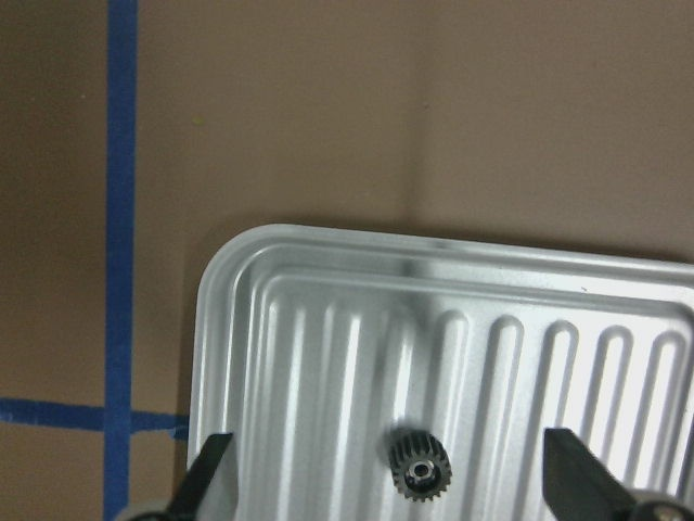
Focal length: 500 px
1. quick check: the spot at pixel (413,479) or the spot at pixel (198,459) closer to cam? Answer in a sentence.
The nearer one is the spot at pixel (198,459).
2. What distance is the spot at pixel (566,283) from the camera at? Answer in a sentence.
The depth is 18.3 cm.
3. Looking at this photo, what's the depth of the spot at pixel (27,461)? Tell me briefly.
Depth: 19.3 cm.
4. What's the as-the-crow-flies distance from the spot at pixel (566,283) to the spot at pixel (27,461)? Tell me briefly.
Around 21.5 cm.
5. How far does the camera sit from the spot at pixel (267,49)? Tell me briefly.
Roughly 17.1 cm from the viewpoint.
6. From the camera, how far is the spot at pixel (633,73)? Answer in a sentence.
The depth is 17.3 cm.
